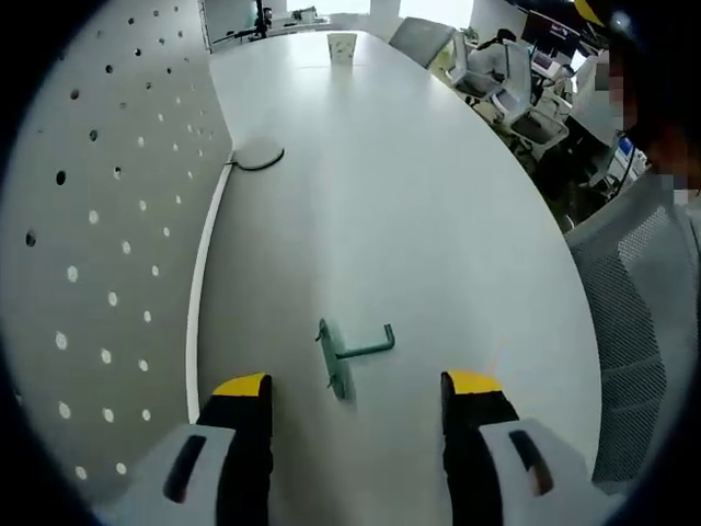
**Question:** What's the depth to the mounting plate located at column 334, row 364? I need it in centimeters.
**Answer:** 12.0 cm

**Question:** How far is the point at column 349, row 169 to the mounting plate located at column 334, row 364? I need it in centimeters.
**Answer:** 16.1 cm

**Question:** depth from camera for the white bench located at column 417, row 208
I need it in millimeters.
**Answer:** 179 mm

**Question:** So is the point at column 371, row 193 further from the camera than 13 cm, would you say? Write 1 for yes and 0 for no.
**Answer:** 1

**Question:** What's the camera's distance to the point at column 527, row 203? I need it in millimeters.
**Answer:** 197 mm

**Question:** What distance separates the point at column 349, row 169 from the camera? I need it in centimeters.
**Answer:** 19.6 cm

